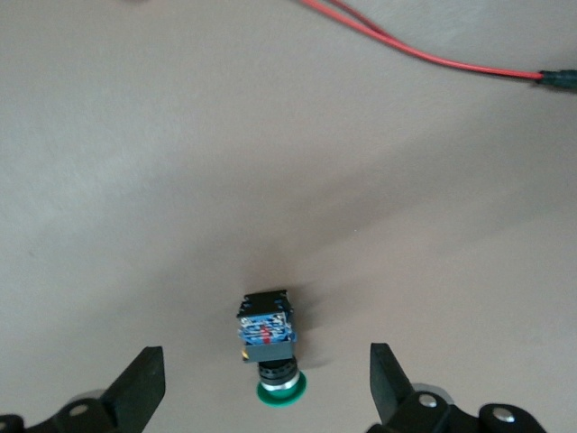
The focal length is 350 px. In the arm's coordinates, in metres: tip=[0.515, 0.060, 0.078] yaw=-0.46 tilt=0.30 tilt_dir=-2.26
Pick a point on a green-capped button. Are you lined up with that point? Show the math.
Green-capped button: pixel (269, 343)
Going straight down, the gripper lands at: (284, 261)
Offset right in the image ≈ -0.010 m
Offset up in the image ≈ -0.046 m
Image right, in the arm's axes = (cos(yaw), sin(yaw)) = (cos(-0.46), sin(-0.46)) = (0.896, -0.444)
Image up, in the arm's axes = (-sin(yaw), cos(yaw)) = (0.444, 0.896)
Move = offset right · image right + offset up · image up = -0.010 · (0.896, -0.444) + (-0.046) · (0.444, 0.896) = (-0.029, -0.037) m
Goal = tip + move = (0.515, 0.060) + (-0.029, -0.037) = (0.486, 0.023) m
Length of the move = √((-0.029)² + (-0.037)²) = 0.047 m
Lined up (within 0.02 m)? 0.047 ≥ 0.02, so no
